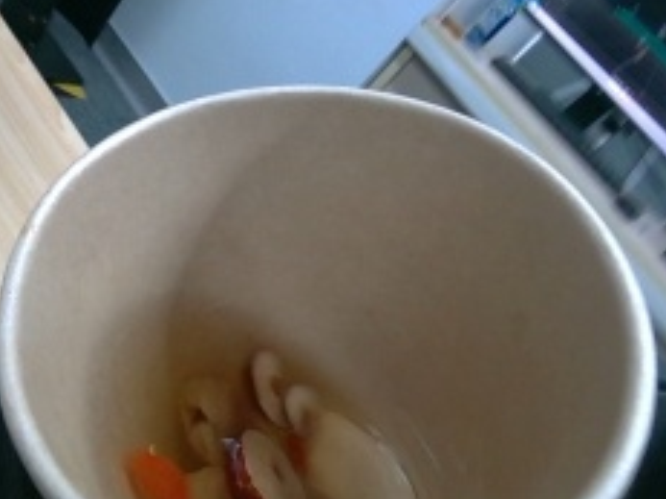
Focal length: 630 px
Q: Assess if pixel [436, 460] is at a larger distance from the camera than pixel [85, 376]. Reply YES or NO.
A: YES
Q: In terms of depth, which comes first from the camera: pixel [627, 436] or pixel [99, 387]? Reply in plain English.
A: When pixel [627, 436] and pixel [99, 387] are compared by distance to the camera, the closer is pixel [627, 436].
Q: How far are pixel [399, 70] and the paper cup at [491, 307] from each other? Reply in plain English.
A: distance from pixel [399, 70] to the paper cup at [491, 307] is roughly 144.3 cm
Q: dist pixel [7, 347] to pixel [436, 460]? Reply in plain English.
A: From pixel [7, 347] to pixel [436, 460] it is 8.5 cm.
